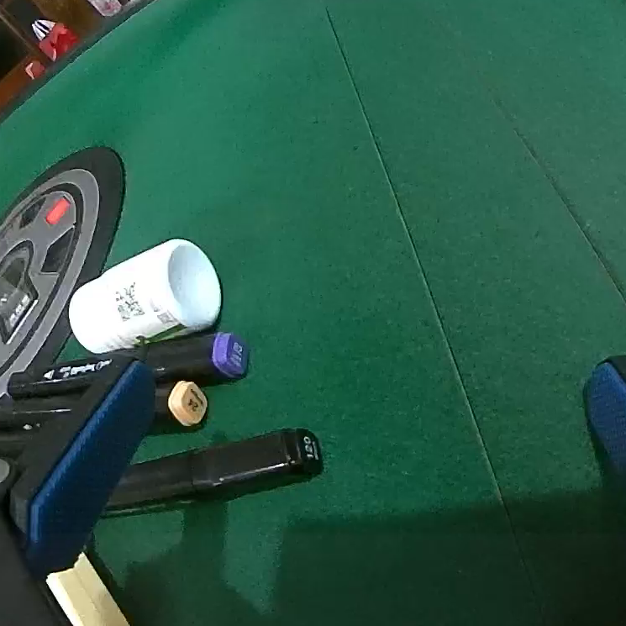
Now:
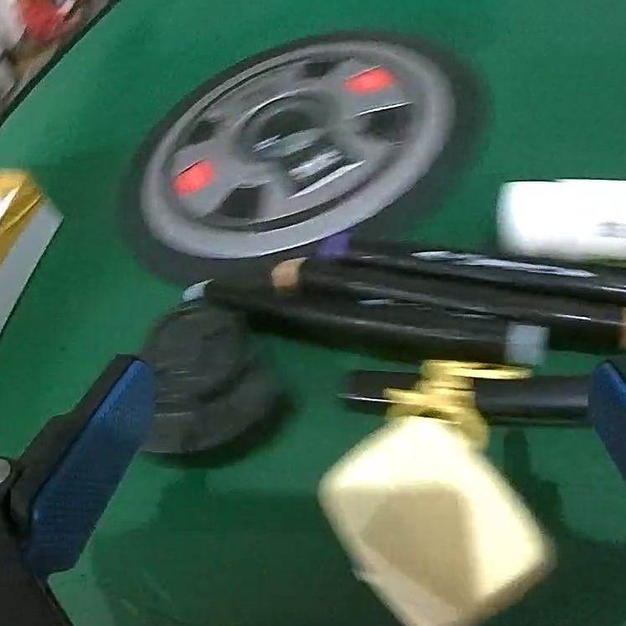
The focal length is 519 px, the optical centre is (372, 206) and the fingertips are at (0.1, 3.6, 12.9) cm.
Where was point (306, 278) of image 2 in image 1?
out of view
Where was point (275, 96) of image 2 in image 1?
[3, 255]
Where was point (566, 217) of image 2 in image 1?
[103, 311]
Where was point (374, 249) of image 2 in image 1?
[21, 383]
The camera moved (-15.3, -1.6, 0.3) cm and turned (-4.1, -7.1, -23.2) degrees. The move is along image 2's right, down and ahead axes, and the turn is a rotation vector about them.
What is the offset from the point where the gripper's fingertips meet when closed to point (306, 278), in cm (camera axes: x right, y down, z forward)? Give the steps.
Match in image 1: out of view, so can't triangulate
Estimated depth ≈ 20.6 cm
Right of the camera = (x − centre x) × depth ÷ focal length = (306 − 372) × 20.6 ÷ 519 = -2.6 cm
Down from the camera = (y − centre y) × depth ÷ focal length = (278 − 206) × 20.6 ÷ 519 = 2.9 cm
Offset = (right, down, depth) − fingertips = (-2.6, 2.9, 20.6) − (0.1, 3.6, 12.9) = (-2.7, -0.7, 7.7) cm
Is that point where the fingertips would close? no
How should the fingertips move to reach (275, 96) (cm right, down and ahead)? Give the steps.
Match in image 1: (3, 255)
Lens distortion: too large to triangulate
Estimated depth ≈ 33.6 cm
Right of the camera ≈ -6.5 cm
Down from the camera ≈ -7.3 cm
Offset = (right, down, depth) − fingertips = (-6.5, -7.3, 33.6) − (0.1, 3.6, 12.9) = (-6.6, -10.9, 20.7) cm
Is that point where the fingertips would close? no
